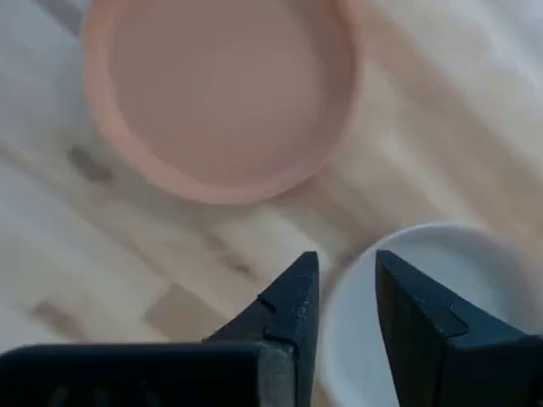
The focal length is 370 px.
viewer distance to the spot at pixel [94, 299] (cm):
29.5
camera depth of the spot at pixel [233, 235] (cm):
29.1
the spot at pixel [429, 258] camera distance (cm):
29.4
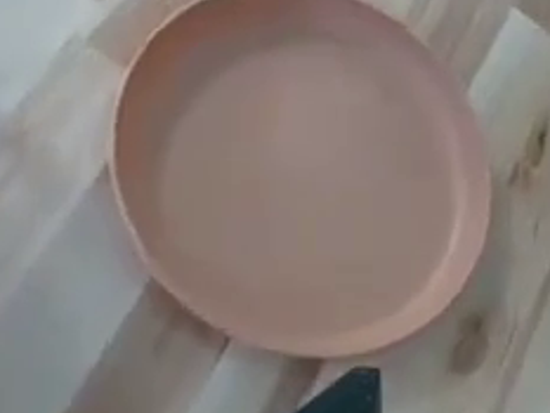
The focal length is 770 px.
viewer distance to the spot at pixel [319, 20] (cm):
40.7
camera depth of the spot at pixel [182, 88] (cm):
38.2
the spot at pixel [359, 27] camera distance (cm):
40.9
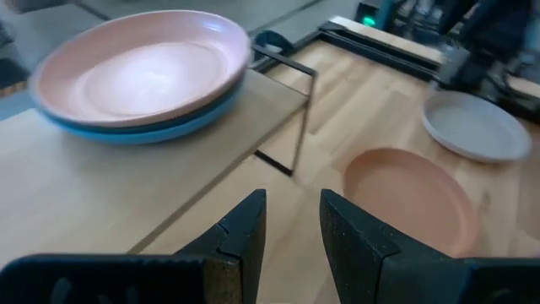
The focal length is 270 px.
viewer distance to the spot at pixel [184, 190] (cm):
21.7
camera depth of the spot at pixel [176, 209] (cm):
20.5
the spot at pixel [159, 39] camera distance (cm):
31.2
